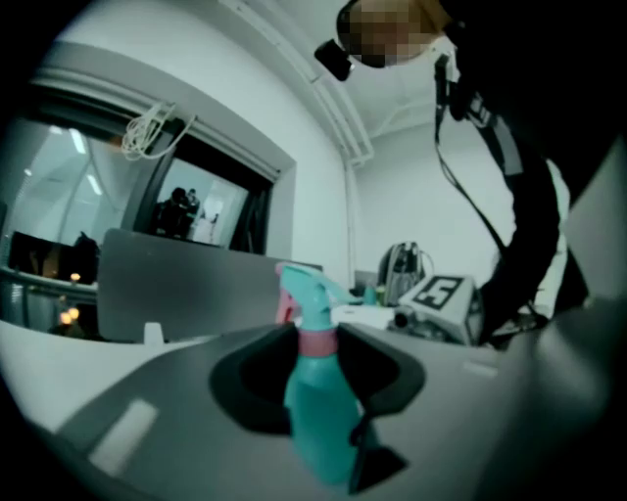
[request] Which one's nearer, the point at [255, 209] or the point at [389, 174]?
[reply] the point at [255, 209]
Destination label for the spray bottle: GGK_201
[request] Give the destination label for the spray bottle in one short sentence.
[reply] The spray bottle's destination label is GGK_201.
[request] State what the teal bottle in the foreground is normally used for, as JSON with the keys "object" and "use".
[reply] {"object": "spray bottle", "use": "spraying liquid, such as water or cleaner"}
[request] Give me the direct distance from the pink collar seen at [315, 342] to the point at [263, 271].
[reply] 0.421 m
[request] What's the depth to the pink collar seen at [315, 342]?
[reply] 0.088 m
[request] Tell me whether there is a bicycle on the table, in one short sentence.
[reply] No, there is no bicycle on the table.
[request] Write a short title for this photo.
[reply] Spray bottle on a desk
